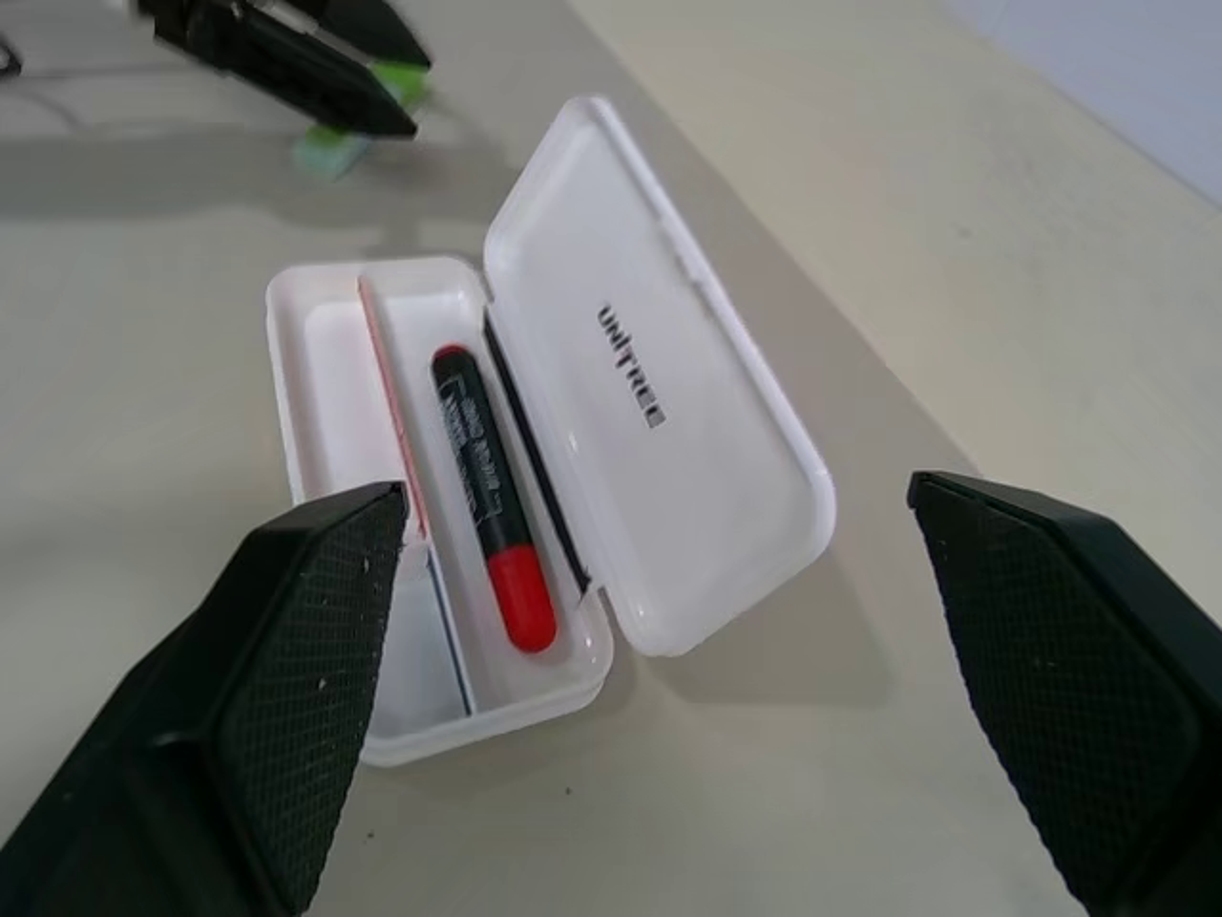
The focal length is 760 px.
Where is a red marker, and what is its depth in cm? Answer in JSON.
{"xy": [491, 499], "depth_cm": 25.1}
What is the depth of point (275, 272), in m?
0.319
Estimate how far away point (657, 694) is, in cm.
24.2
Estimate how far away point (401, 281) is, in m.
0.323
